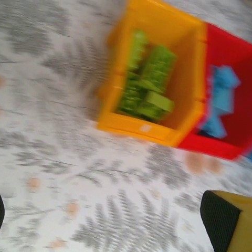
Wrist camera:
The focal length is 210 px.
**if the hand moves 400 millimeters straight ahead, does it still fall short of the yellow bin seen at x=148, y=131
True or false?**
False

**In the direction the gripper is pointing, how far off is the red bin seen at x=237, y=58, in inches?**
It's 11.2 inches.

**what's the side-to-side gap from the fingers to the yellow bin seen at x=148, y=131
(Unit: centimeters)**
For the yellow bin seen at x=148, y=131: 6.5 centimeters to the right.

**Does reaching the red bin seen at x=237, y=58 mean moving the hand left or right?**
Right, judging by the image.

